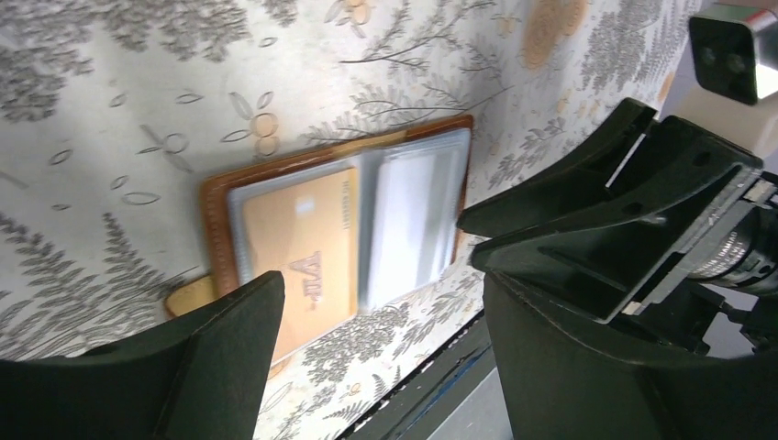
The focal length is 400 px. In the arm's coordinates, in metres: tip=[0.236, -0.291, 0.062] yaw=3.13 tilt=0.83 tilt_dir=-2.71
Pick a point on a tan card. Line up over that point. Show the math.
Tan card: at (301, 217)
Going straight down, the gripper lands at: (320, 232)
Offset right in the picture ≈ -0.008 m
Offset up in the picture ≈ 0.011 m
Picture right, in the arm's axes = (cos(yaw), sin(yaw)) = (cos(3.13), sin(3.13)) = (-1.000, 0.012)
Picture up, in the arm's axes = (-sin(yaw), cos(yaw)) = (-0.012, -1.000)
Move = offset right · picture right + offset up · picture up = -0.008 · (-1.000, 0.012) + 0.011 · (-0.012, -1.000) = (0.008, -0.011) m
Target = tip + move = (0.236, -0.291) + (0.008, -0.011) = (0.244, -0.302) m
Distance to move = √(0.008² + (-0.011)²) = 0.014 m
Lined up before the move (within 0.02 m)? 0.014 < 0.02, so yes
